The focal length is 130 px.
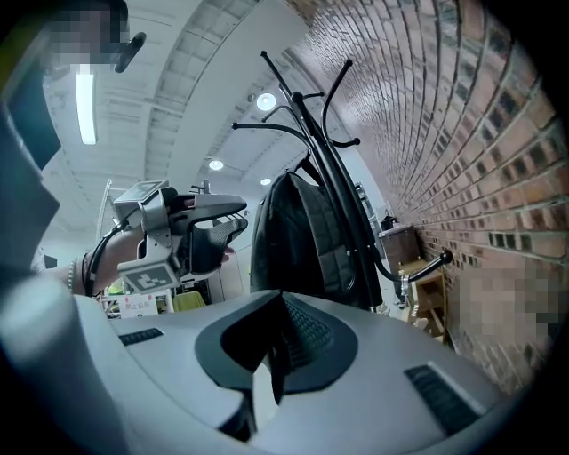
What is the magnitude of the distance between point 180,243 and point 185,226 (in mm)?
30

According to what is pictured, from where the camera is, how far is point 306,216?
246mm

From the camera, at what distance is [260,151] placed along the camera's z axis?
16.779ft

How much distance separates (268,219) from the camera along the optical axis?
237mm

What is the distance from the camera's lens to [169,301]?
30.07 inches

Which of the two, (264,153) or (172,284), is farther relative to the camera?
(264,153)

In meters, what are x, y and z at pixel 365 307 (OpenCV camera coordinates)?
(0.153, 0.150, 0.204)

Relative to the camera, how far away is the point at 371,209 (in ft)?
13.997

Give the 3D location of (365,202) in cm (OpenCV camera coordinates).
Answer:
(299.2, -87.7, 439.6)

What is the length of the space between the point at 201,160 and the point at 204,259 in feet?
6.074

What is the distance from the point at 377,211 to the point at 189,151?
5.207 meters

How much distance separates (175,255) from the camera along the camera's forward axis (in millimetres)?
117

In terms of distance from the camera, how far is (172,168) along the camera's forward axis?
147.2 cm

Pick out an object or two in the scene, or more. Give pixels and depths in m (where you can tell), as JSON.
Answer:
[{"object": "bag", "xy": [298, 235], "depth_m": 0.237}, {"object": "small wooden table", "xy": [431, 297]}]

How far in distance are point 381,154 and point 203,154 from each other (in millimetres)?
2396

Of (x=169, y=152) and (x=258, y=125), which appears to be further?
(x=169, y=152)

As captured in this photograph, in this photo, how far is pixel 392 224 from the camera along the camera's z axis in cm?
263.1

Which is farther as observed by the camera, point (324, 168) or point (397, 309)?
point (397, 309)
